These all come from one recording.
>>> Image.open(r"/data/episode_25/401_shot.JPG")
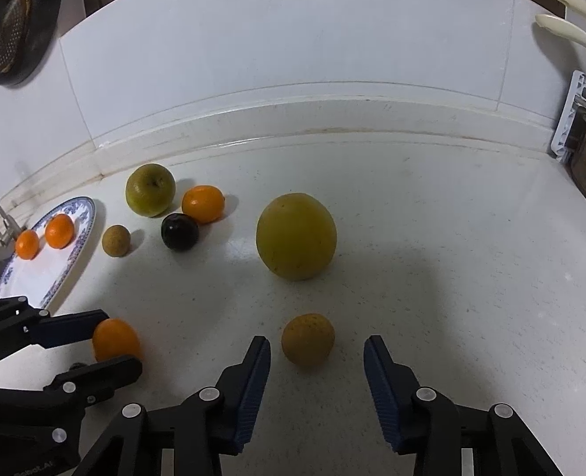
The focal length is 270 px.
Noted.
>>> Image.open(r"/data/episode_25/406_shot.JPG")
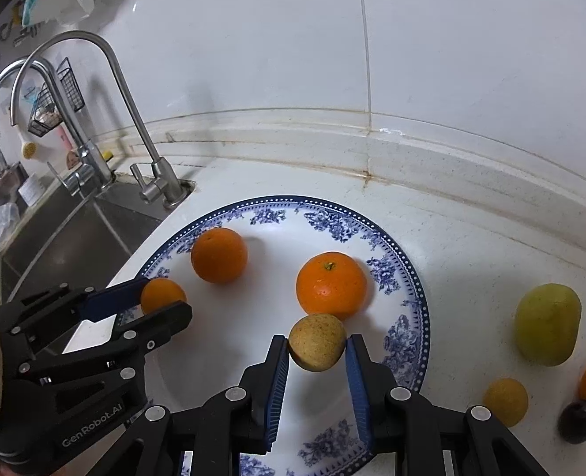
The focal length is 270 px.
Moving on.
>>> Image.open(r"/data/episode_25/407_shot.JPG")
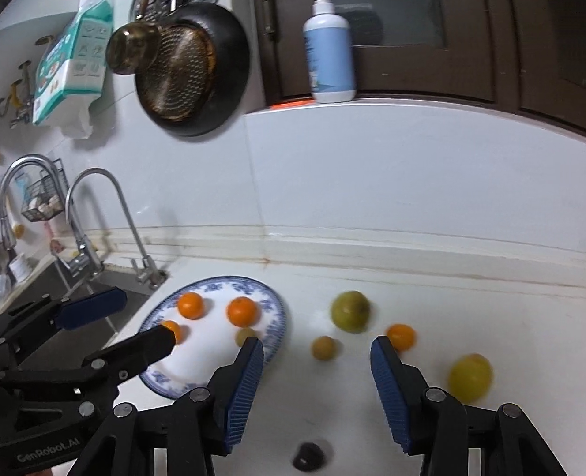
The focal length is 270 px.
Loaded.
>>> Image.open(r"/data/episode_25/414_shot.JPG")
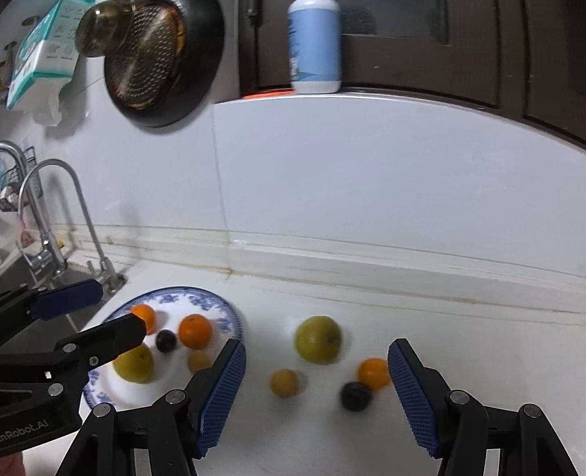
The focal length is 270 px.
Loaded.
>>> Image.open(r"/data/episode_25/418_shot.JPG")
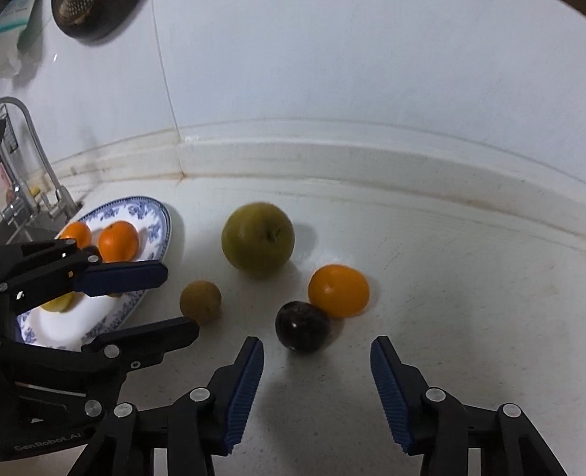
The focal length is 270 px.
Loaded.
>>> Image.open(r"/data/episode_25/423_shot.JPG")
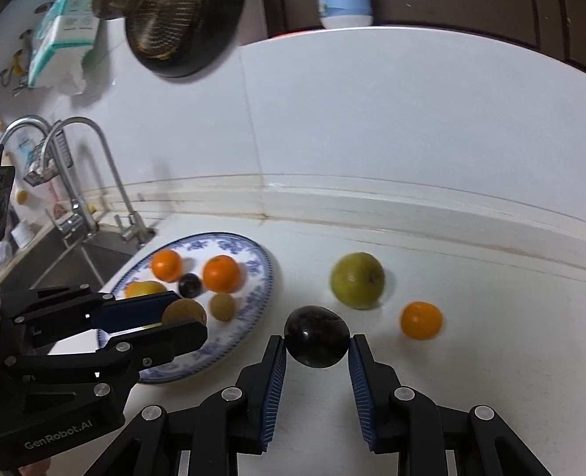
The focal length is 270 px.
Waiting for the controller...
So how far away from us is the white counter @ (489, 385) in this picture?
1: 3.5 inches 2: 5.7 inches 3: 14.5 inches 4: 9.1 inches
2
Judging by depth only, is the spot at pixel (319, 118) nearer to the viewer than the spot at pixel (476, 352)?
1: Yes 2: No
2
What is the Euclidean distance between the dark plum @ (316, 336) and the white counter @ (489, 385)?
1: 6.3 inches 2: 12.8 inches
1
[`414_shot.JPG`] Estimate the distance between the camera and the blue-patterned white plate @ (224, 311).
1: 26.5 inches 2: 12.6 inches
2
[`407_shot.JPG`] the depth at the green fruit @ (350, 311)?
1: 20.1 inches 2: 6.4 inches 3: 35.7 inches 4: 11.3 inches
4
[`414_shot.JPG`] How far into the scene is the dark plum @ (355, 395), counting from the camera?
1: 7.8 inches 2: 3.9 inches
1
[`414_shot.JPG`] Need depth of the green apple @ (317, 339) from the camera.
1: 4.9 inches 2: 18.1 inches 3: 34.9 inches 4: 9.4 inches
4
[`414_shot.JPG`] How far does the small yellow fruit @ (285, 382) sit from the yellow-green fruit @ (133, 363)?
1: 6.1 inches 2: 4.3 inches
1
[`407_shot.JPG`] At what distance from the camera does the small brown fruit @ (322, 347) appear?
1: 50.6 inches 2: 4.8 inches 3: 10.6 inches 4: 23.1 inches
3
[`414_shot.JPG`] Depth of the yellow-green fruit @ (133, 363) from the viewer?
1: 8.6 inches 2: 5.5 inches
1
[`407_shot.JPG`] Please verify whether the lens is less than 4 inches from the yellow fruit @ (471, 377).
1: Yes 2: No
2
